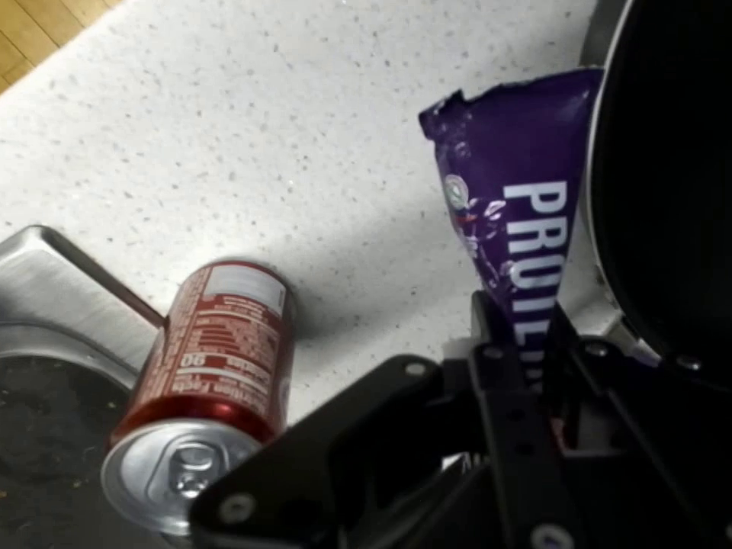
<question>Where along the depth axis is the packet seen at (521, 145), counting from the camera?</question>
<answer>The camera is separated from the packet seen at (521, 145) by 130 mm.</answer>
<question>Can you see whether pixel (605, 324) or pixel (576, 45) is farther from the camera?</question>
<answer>As for pixel (605, 324) and pixel (576, 45), the farther away is pixel (605, 324).</answer>
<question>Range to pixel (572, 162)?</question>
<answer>The distance between the lens and pixel (572, 162) is 129 mm.</answer>
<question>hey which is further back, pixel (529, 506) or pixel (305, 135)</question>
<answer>In terms of distance to the camera, between pixel (529, 506) and pixel (305, 135) the larger belongs to pixel (305, 135).</answer>
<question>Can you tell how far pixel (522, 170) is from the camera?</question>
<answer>By my estimate, pixel (522, 170) is 130 mm from the camera.</answer>
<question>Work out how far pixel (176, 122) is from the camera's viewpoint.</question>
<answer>Looking through the camera, pixel (176, 122) is about 232 mm away.</answer>
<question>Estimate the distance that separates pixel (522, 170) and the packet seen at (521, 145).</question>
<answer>The real-world distance between pixel (522, 170) and the packet seen at (521, 145) is approximately 6 mm.</answer>
